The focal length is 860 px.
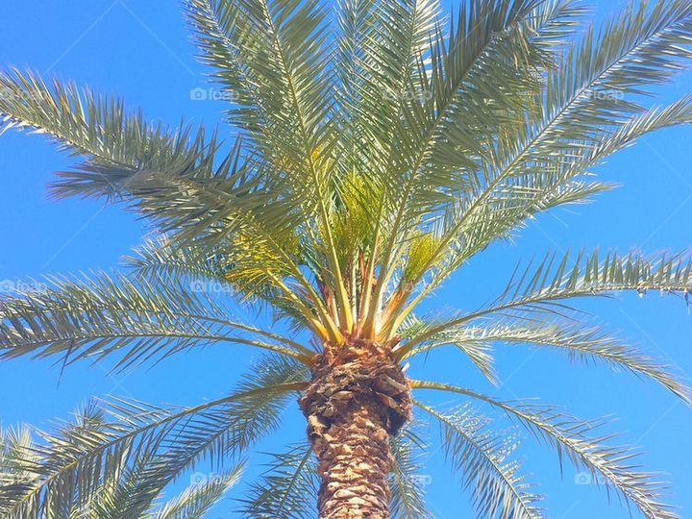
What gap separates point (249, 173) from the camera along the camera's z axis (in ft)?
20.8

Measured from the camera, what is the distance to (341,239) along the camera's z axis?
25.0 ft

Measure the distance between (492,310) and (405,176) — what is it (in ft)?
4.38

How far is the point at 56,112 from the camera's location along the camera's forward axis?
237 inches

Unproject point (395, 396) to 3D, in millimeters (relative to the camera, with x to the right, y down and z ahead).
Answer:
(398, 1102, 6903)

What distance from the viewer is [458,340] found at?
863cm

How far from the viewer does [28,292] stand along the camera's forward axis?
23.9 feet

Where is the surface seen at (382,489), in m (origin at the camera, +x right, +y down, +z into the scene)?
(0.28, 1.78, 6.65)

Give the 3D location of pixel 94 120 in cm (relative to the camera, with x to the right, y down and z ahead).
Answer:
(-172, -95, 600)

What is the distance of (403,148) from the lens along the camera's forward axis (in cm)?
651

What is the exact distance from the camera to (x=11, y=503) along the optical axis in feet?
23.3

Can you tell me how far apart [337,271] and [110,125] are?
7.55ft

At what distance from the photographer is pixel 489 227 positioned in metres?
7.71

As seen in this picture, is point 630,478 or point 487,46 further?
point 630,478

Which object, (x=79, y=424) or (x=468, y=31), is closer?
(x=468, y=31)

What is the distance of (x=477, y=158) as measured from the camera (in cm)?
715

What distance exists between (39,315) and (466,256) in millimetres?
3703

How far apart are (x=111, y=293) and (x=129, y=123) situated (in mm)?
1773

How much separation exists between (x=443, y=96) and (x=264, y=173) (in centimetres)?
142

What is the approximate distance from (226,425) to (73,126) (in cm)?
343
